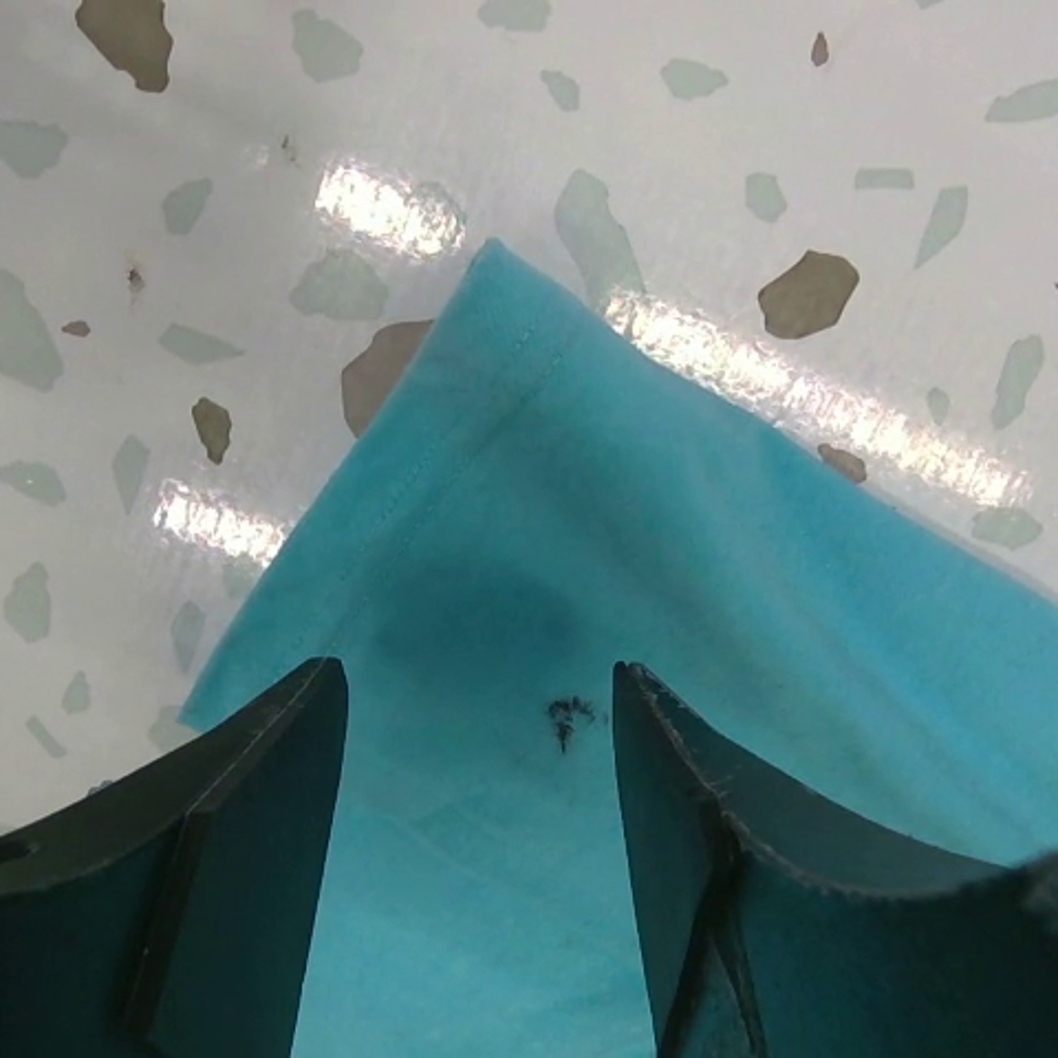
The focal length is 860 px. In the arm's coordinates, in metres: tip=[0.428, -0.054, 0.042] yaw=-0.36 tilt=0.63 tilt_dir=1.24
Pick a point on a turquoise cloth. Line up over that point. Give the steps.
Turquoise cloth: at (549, 512)
Spot straight below the gripper: (484, 630)
Offset right in the image ≈ 0.013 m
Offset up in the image ≈ 0.025 m
Image right, in the arm's axes = (cos(yaw), sin(yaw)) = (cos(-0.36), sin(-0.36)) = (0.936, -0.352)
Image up, in the arm's axes = (-sin(yaw), cos(yaw)) = (0.352, 0.936)
Move = offset right · image right + offset up · image up = 0.013 · (0.936, -0.352) + 0.025 · (0.352, 0.936) = (0.021, 0.019) m
New position = tip + move = (0.428, -0.054) + (0.021, 0.019) = (0.449, -0.035) m
Distance to move = √(0.021² + 0.019²) = 0.028 m
Lined up already (within 0.02 m)? 0.028 ≥ 0.02, so no
